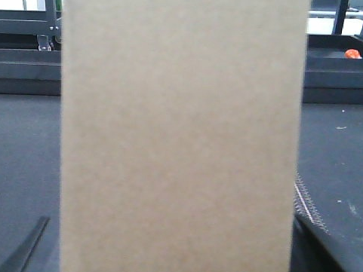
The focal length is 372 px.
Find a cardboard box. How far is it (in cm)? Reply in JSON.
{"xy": [181, 120], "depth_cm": 7.6}
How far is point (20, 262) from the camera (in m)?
0.083
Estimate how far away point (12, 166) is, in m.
0.638
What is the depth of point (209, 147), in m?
0.077
